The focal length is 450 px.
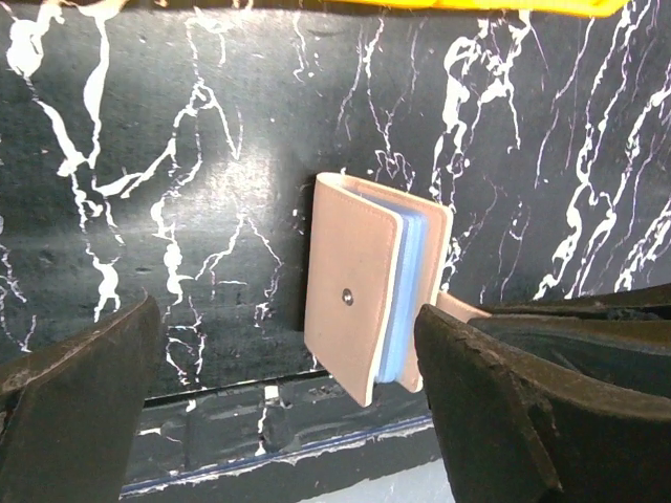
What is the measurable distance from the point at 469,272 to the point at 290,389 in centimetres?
15.4

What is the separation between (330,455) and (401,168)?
22.5 cm

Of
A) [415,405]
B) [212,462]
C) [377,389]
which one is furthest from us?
[415,405]

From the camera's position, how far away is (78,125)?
7.33 inches

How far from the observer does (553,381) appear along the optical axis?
0.085m

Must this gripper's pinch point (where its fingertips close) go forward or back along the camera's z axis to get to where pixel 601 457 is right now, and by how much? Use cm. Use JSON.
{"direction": "back", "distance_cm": 8.5}

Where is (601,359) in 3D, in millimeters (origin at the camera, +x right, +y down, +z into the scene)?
(97, 40, 174)

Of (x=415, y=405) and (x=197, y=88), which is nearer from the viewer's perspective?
(x=197, y=88)

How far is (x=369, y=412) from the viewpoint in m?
0.356

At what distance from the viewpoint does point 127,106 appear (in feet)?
0.631

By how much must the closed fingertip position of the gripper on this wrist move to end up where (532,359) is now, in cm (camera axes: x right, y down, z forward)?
(5.8, 0.4, -4.9)

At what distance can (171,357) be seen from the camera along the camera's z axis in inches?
9.93

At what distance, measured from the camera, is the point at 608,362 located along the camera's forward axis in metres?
0.172

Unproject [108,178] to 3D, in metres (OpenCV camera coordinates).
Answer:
(-0.105, -0.034, 0.200)

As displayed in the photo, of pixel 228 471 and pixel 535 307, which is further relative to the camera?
pixel 228 471

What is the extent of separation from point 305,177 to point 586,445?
0.662ft

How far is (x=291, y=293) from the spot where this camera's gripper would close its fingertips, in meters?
0.127

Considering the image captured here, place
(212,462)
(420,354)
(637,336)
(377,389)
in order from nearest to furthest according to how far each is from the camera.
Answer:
(420,354)
(637,336)
(212,462)
(377,389)

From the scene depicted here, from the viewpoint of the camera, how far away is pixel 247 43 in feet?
0.680

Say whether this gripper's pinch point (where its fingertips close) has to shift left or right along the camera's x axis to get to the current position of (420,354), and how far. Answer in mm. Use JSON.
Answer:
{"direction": "right", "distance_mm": 44}

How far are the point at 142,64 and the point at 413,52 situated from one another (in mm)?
142

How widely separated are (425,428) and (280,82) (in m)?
0.306

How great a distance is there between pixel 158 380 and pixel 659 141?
0.417 meters

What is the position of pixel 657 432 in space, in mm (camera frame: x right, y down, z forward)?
(36, 20, 54)

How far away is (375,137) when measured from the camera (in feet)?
0.851

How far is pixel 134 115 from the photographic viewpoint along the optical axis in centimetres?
19.5

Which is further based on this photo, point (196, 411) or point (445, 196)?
point (445, 196)
